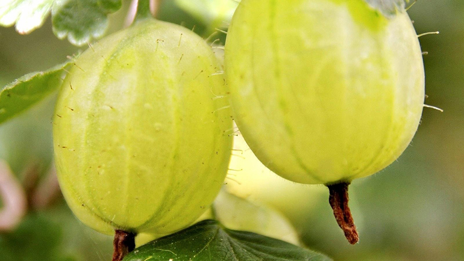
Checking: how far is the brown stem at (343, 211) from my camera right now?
around 7.0 centimetres
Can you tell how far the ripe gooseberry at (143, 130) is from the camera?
around 7.1 centimetres
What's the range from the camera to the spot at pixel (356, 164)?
around 6.9 centimetres
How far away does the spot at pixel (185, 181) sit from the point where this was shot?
around 7.3 centimetres
